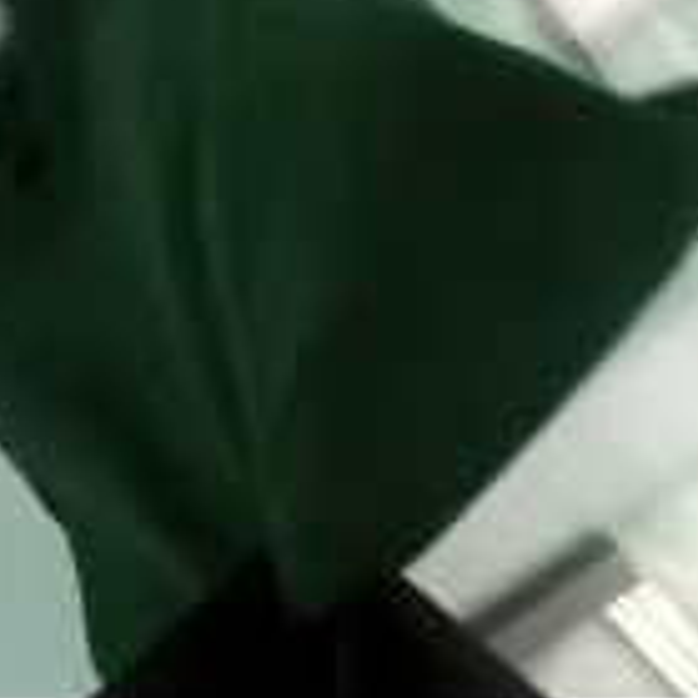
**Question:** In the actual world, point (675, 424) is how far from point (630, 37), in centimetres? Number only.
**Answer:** 14.9

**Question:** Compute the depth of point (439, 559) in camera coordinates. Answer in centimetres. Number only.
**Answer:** 46.9

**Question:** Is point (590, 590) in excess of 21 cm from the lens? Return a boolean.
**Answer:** True

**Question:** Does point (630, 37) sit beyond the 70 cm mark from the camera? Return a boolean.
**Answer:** False

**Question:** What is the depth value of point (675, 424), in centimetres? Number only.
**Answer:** 45.7

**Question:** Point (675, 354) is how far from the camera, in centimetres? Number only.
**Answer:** 45.0

